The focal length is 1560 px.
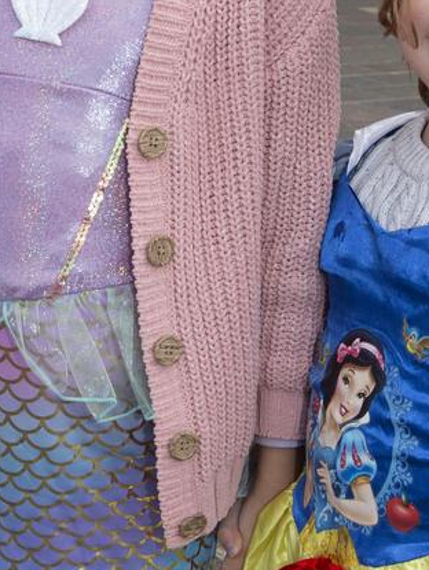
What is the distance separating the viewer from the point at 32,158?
160 centimetres

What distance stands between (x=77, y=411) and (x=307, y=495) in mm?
283

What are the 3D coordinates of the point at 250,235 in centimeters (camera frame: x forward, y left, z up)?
(166, -4, 5)

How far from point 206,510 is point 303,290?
0.26 m

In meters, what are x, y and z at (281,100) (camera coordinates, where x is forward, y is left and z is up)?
(1.64, -0.07, 0.20)

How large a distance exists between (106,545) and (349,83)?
538cm

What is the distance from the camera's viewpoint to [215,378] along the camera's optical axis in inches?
64.9

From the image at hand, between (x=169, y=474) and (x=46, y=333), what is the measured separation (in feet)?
0.64

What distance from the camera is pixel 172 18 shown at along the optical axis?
5.17ft

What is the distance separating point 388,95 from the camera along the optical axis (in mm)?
6711

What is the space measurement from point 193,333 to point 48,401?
168mm

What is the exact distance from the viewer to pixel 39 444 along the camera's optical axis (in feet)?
5.45

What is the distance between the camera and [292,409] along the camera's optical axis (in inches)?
68.8

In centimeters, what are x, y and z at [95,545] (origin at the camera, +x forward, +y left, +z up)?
(171, 13, -28)

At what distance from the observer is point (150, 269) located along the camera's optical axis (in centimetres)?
159

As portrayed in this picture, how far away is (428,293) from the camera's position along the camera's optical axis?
1544mm

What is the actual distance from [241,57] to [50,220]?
0.26 meters

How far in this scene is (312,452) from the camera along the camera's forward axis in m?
1.72
